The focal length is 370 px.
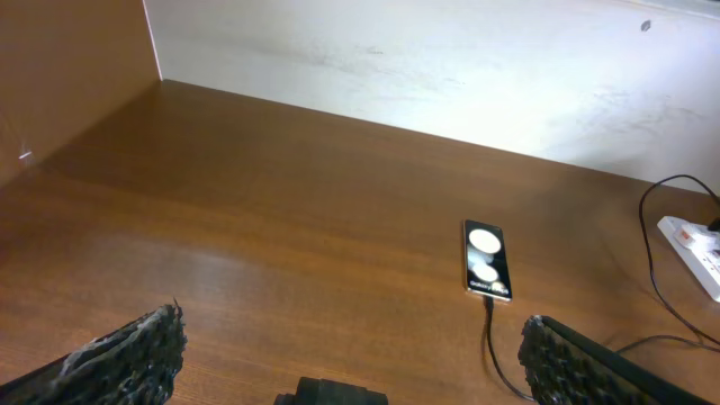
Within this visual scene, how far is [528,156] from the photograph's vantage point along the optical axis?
3.038 feet

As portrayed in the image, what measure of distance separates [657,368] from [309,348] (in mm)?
485

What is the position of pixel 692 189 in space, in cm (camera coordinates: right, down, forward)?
(85.9, -3.5, 93.7)

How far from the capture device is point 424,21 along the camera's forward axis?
2.522 ft

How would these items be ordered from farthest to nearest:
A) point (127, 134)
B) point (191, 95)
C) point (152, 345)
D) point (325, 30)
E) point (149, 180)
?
point (191, 95)
point (325, 30)
point (127, 134)
point (149, 180)
point (152, 345)

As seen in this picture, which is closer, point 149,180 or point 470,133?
point 149,180

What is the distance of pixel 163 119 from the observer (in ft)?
2.54

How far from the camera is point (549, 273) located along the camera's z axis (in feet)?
2.02

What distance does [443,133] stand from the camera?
923 mm

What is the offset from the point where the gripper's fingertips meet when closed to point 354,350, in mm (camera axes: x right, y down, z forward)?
(-7, 149, 358)

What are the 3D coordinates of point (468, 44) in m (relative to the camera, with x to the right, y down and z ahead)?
(0.232, -0.343, 0.786)

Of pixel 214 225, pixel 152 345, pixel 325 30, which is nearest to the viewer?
pixel 152 345

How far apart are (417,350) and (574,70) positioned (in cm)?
70.1

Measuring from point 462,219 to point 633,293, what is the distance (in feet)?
1.01

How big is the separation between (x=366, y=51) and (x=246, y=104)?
12.36 inches

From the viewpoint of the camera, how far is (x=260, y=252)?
54.6 cm

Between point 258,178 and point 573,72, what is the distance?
2.326 ft

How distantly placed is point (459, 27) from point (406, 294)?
22.55 inches

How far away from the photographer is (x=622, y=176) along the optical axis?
3.072ft

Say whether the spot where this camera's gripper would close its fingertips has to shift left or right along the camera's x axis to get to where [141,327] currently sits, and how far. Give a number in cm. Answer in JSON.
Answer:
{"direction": "left", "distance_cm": 4.7}

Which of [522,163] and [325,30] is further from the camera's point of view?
[522,163]

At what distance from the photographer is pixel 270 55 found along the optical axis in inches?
33.40

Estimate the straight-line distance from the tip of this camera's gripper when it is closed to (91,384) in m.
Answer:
0.06

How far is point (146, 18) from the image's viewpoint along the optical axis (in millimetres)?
816

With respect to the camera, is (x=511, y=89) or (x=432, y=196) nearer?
(x=432, y=196)

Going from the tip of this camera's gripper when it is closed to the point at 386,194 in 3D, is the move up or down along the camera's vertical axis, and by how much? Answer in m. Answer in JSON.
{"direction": "up", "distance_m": 0.051}

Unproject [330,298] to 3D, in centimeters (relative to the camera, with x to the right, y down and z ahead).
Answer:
(-4.3, 13.2, 50.5)
